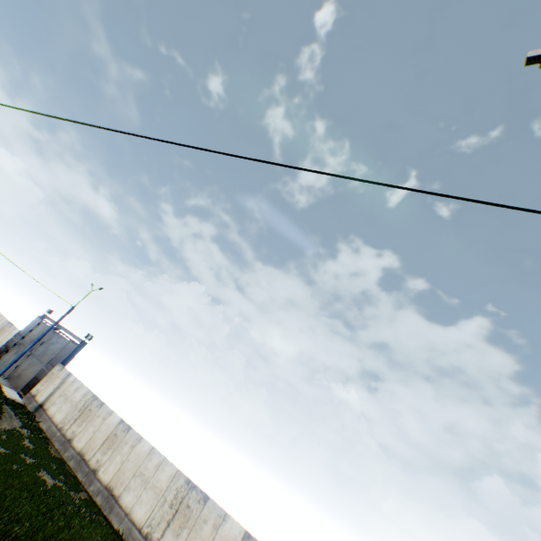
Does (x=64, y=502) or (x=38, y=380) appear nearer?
(x=64, y=502)

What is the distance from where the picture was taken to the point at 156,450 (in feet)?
54.4

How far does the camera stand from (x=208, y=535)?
1291cm

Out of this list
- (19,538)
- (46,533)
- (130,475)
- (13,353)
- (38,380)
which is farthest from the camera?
(13,353)

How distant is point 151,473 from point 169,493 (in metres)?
1.74

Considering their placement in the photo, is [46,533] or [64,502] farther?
[64,502]

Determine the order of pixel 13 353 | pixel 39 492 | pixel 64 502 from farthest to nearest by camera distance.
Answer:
pixel 13 353 → pixel 64 502 → pixel 39 492

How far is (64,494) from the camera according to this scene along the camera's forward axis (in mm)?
13375

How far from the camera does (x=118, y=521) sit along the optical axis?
47.3 feet

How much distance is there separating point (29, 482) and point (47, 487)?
0.87m

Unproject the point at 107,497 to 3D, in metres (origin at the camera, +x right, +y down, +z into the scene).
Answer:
(-9.05, 12.64, 15.46)

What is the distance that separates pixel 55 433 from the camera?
64.6ft

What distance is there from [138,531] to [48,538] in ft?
15.7

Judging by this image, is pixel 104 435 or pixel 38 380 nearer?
pixel 104 435

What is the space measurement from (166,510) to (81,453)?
7.92m

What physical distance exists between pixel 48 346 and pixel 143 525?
70.2 ft

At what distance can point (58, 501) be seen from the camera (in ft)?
40.8

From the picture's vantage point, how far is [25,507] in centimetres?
1088

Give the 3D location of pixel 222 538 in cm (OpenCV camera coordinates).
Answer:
(-220, 1214, 1266)

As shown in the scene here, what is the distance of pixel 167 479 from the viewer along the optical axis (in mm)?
15201

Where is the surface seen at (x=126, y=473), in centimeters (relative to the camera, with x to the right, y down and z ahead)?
(-833, 1174, 1612)

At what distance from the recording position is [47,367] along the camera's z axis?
83.1 ft

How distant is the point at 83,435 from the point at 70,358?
9411 mm
